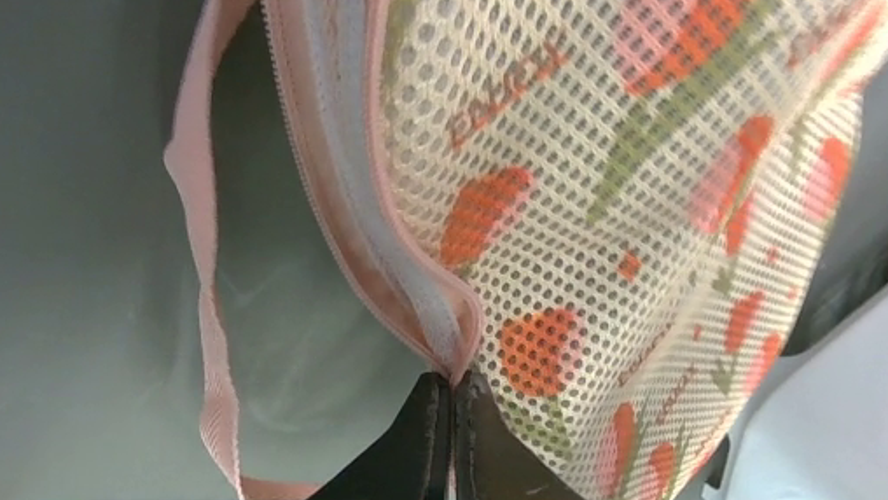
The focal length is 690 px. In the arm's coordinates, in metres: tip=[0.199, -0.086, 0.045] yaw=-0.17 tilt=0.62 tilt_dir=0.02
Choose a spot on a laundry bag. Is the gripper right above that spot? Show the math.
Laundry bag: pixel (631, 142)
Going straight down, the gripper lands at: (368, 293)
Gap right in the image ≈ 0.048 m
Gap up in the image ≈ 0.043 m
Image right, in the arm's axes = (cos(yaw), sin(yaw)) = (cos(-0.17), sin(-0.17)) = (0.986, -0.169)
Image up, in the arm's axes = (-sin(yaw), cos(yaw)) = (0.169, 0.986)
Move = gap right × image right + gap up × image up = 0.048 × (0.986, -0.169) + 0.043 × (0.169, 0.986) = (0.055, 0.034) m
Target = tip + move = (0.199, -0.086) + (0.055, 0.034) = (0.254, -0.052) m
Length of the move = √(0.055² + 0.034²) = 0.065 m
Lined up (within 0.02 m)? 0.065 ≥ 0.02, so no
